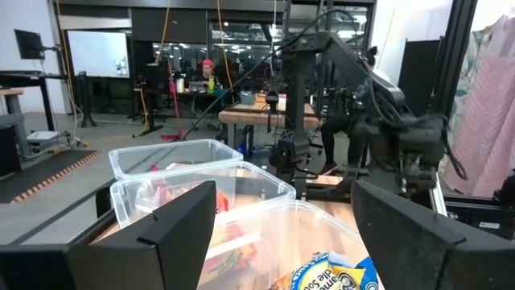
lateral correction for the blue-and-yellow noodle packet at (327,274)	right
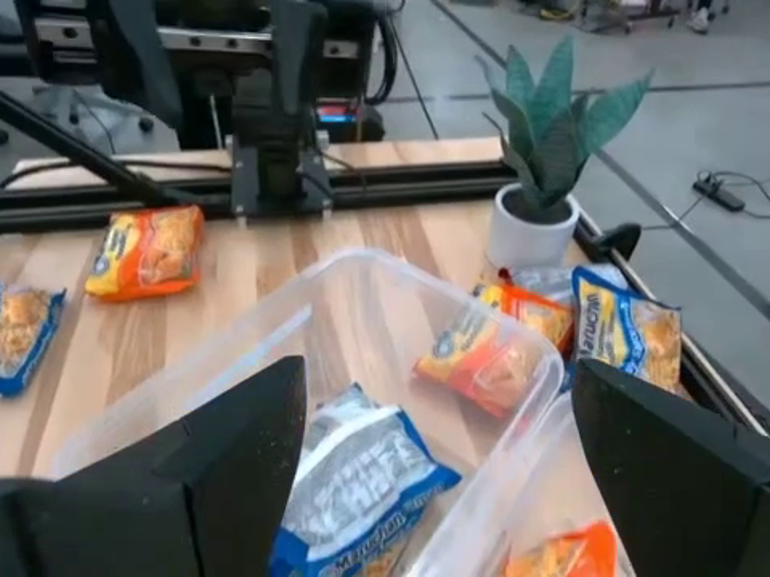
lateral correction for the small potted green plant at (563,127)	right
